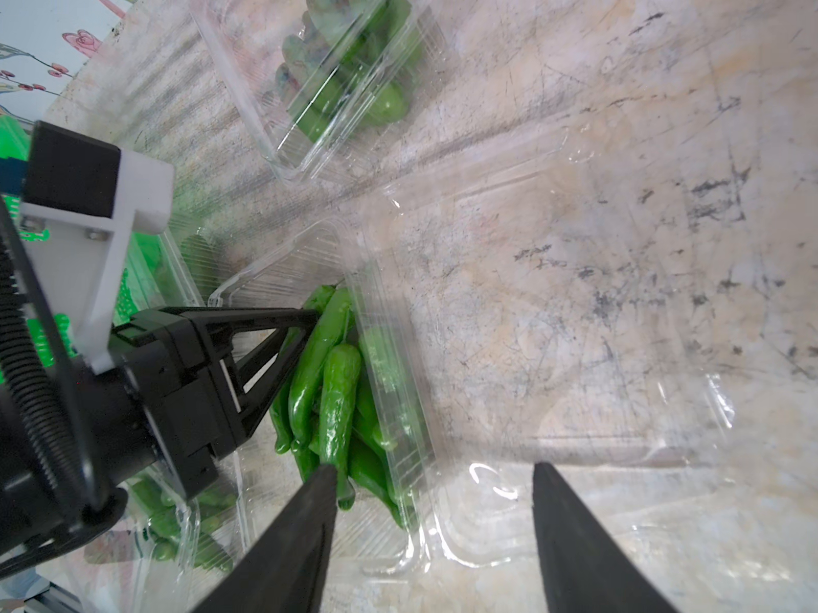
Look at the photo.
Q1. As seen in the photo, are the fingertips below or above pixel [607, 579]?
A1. Above.

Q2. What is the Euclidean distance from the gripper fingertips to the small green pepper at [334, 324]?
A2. 0.134 metres.

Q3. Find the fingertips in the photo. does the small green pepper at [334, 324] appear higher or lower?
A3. Higher.

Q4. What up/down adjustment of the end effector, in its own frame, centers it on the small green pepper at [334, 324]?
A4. Down: 0.021 metres.

